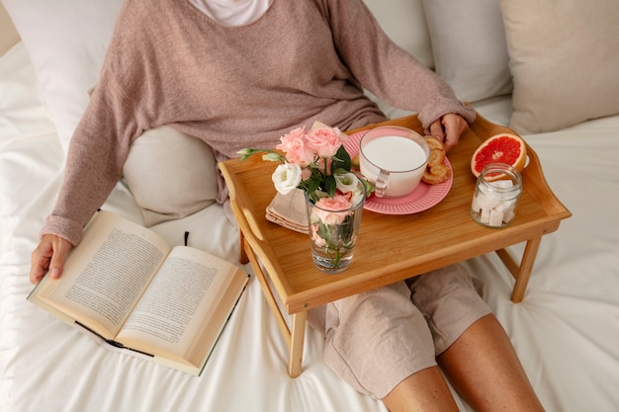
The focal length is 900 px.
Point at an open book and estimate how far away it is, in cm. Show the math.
Pixel: (144, 292)
Edges: (45, 277), (227, 316)
Apparent span = √((227 - 45)² + (316 - 277)²) = 186 px
Actual span ≈ 28.3 cm
Depth = focal length · actual span / apparent span = 900 · 28.3 / 186 = 136.9 cm
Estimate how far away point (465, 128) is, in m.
1.446
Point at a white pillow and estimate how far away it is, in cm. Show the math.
Pixel: (170, 175)
Edges: (144, 131), (193, 212)
Apparent span = √((193 - 144)² + (212 - 131)²) = 95 px
Actual span ≈ 15.8 cm
Depth = focal length · actual span / apparent span = 900 · 15.8 / 95 = 149.7 cm
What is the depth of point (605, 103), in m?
1.684
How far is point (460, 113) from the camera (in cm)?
142.8
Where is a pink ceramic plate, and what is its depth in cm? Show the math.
Pixel: (407, 201)
Edges: (344, 147), (434, 205)
Apparent span = √((434 - 344)² + (205 - 147)²) = 107 px
Actual span ≈ 15.6 cm
Depth = focal length · actual span / apparent span = 900 · 15.6 / 107 = 131.2 cm
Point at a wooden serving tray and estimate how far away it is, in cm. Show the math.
Pixel: (386, 235)
Edges: (243, 259), (561, 206)
Apparent span = √((561 - 243)² + (259 - 206)²) = 322 px
Actual span ≈ 45.9 cm
Depth = focal length · actual span / apparent span = 900 · 45.9 / 322 = 128.3 cm
